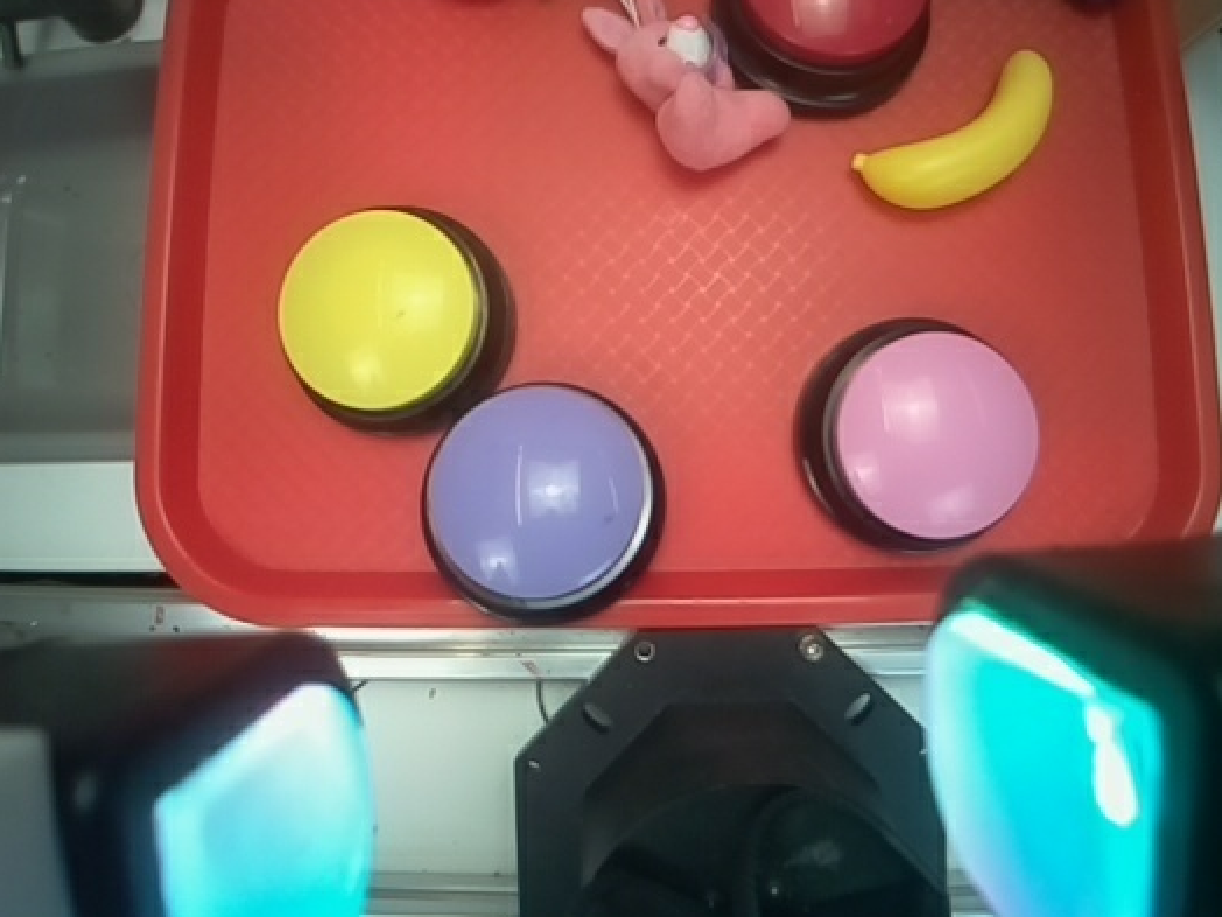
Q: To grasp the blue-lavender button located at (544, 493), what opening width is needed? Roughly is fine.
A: Something like 8 cm.
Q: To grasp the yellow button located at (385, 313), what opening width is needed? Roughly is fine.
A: Something like 7 cm.
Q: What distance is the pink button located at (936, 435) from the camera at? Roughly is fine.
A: About 26 cm.
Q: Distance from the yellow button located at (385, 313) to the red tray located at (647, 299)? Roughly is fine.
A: About 10 cm apart.
